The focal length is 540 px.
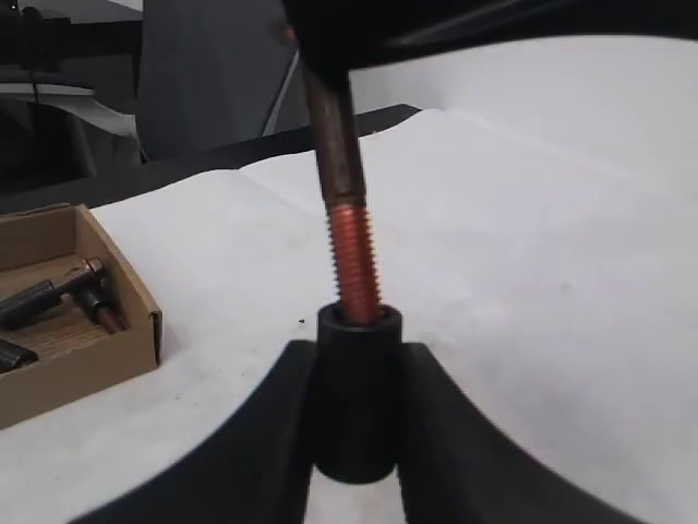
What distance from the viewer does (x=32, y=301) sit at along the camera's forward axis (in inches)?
13.27

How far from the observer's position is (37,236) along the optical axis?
1.291 ft

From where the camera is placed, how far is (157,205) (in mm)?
493

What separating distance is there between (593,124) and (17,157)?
193.8 centimetres

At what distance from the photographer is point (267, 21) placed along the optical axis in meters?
0.873

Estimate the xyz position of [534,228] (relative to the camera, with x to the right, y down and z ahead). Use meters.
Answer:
(0.178, -0.010, 0.520)

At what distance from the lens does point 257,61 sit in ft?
2.921

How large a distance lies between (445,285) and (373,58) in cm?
34.0

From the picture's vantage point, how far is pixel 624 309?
41.6cm

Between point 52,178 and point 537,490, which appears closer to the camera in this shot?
point 537,490

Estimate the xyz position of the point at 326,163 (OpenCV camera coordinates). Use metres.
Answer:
(-0.005, -0.015, 0.105)

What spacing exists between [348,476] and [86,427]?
229 mm

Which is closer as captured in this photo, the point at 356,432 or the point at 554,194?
the point at 356,432

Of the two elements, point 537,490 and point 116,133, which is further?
point 116,133

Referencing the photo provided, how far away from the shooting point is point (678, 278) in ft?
1.512

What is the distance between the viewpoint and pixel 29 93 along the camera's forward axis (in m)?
1.029

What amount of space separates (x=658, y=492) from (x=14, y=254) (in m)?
0.428

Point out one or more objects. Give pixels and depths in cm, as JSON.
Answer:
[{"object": "sleeve", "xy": [358, 377], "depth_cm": 10.3}, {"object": "bolt", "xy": [347, 235], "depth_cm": 10.4}]
